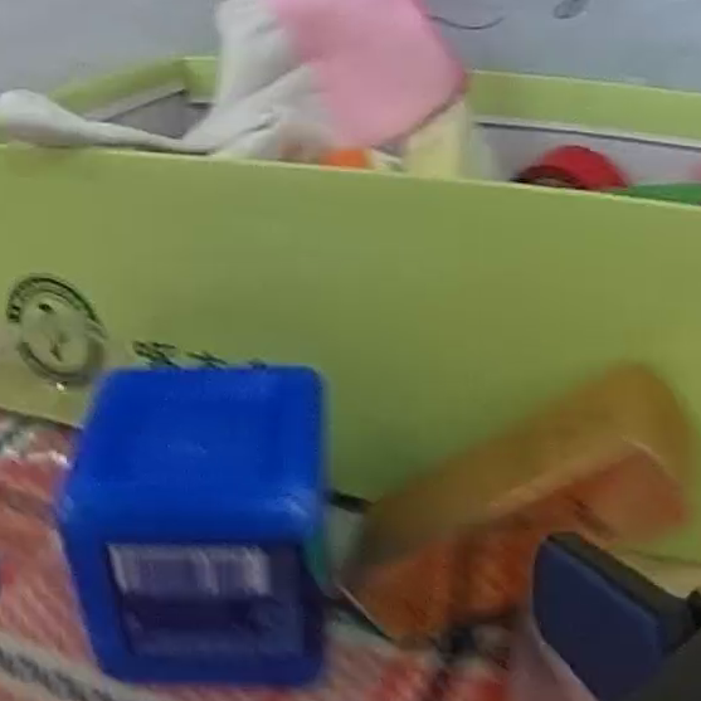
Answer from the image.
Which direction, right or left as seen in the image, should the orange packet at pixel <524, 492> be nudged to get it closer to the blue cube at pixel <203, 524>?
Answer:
left
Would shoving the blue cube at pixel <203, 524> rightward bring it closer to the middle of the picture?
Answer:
yes
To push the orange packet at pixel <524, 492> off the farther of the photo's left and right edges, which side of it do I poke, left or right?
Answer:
right
